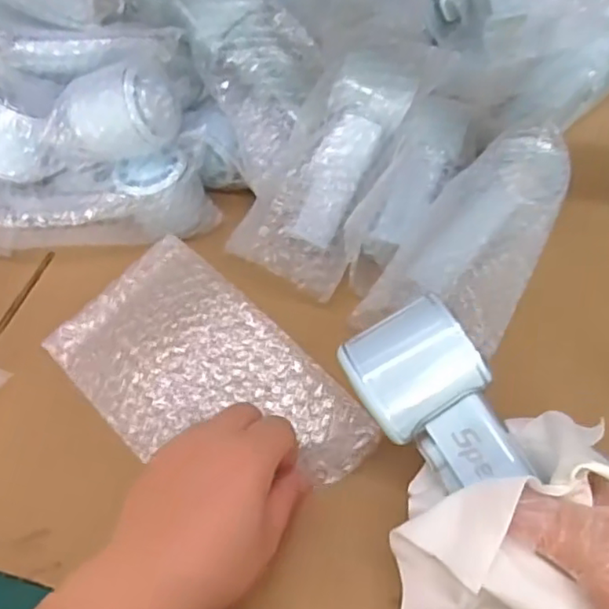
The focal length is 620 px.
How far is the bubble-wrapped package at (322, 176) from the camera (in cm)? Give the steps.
Opposite edges: (396, 52), (277, 274)
Actual size ~ 17.9 cm
Size in the image = sqrt((396 - 277)**2 + (274 - 52)**2) = 252 px
Distance from the camera = focal length * actual size / size in the image = 620 * 17.9 / 252 = 44.0 cm
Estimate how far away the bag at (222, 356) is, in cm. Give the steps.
Opposite edges: (119, 275), (337, 482)
Actual size ~ 19.2 cm
Size in the image = sqrt((337 - 119)**2 + (482 - 275)**2) = 301 px
Distance from the camera = focal length * actual size / size in the image = 620 * 19.2 / 301 = 39.5 cm
